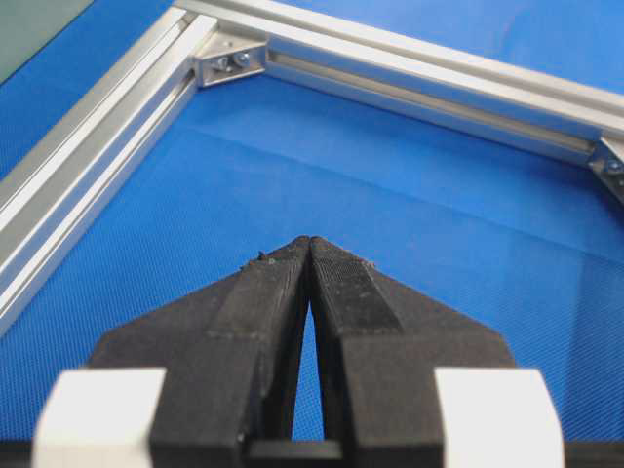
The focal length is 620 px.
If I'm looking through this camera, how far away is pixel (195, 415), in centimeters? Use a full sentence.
The distance between the lens and pixel (195, 415) is 6.4 cm.
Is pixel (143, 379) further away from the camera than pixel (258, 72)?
No
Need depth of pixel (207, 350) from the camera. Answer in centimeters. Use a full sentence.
The distance from the camera to pixel (207, 350) is 7.4 cm.
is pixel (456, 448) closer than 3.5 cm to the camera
No
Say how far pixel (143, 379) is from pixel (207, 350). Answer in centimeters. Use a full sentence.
Measured in 3D, the distance from pixel (143, 379) to pixel (207, 350) is 0.9 cm.
